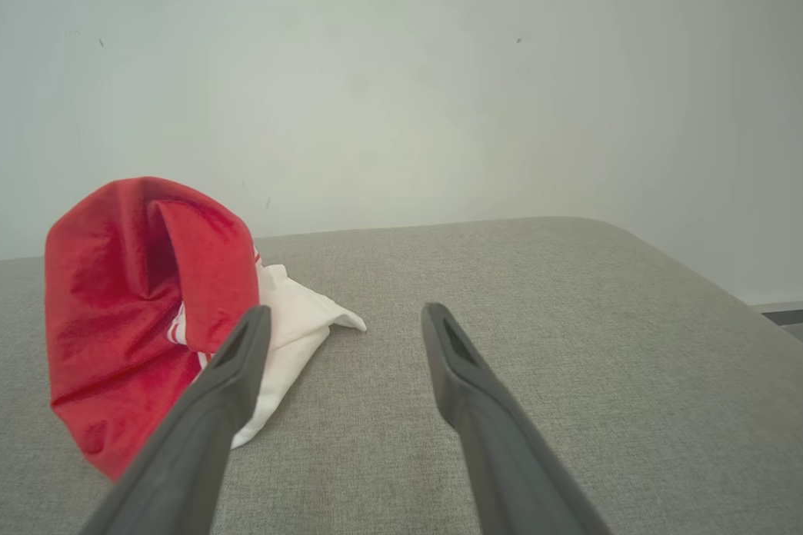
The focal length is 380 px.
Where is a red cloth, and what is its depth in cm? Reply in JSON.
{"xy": [148, 247], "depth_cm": 21.0}
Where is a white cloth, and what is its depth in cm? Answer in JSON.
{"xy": [306, 312], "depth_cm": 25.6}
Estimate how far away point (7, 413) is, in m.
0.23
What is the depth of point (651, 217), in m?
0.63
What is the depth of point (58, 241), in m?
0.19
